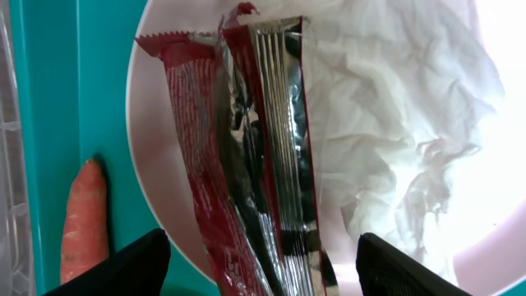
the teal tray at x=71, y=34 above/below tool axis (wrist cam) ... Up: 6.6 centimetres
required lateral move for the teal tray at x=71, y=34 ... Left
forward reach from fingertips to the teal tray at x=71, y=34 ... 5.4 centimetres
